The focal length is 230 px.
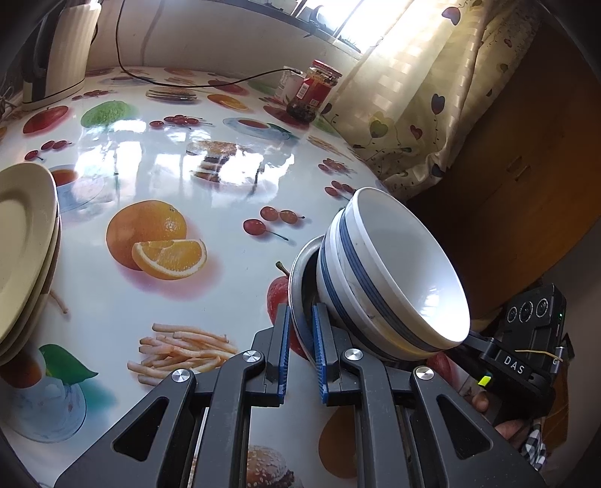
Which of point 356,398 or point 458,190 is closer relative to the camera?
point 356,398

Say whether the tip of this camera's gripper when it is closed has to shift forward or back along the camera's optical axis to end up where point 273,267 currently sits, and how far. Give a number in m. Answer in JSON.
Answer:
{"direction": "forward", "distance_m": 0.050}

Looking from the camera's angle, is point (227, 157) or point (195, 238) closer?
point (195, 238)

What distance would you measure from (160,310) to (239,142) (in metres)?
0.23

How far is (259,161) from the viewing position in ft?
0.85

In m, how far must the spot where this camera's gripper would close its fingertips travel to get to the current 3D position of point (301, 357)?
0.04

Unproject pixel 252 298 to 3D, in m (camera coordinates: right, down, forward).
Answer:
(-0.032, 0.033, 0.157)

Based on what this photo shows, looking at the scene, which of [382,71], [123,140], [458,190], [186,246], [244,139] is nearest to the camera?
[186,246]

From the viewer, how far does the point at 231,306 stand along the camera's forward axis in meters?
0.14

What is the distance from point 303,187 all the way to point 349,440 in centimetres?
26.0

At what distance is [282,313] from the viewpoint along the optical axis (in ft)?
0.35

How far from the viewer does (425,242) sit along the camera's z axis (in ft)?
0.53

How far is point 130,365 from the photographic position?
0.09 metres

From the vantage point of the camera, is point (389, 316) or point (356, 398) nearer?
point (356, 398)

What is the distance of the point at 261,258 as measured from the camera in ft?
0.59

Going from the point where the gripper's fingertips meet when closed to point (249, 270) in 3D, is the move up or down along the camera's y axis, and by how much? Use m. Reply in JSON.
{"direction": "up", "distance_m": 0.021}

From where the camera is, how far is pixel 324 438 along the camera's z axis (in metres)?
0.11

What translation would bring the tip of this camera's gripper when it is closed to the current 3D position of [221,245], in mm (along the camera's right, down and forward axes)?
(-58, -39, 38)

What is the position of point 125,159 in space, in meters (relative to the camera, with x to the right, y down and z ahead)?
(-0.168, -0.089, 0.163)

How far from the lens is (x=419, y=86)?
420mm

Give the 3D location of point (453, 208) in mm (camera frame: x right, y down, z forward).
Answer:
(681, -188, 832)

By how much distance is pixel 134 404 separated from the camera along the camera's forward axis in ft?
0.26

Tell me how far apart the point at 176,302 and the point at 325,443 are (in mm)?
135

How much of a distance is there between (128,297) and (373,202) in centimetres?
17.0

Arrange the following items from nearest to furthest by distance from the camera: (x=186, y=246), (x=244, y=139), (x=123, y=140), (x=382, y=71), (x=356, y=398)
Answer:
(x=356, y=398)
(x=186, y=246)
(x=123, y=140)
(x=244, y=139)
(x=382, y=71)

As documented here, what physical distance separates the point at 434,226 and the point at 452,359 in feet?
2.88

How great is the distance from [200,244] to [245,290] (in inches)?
1.90
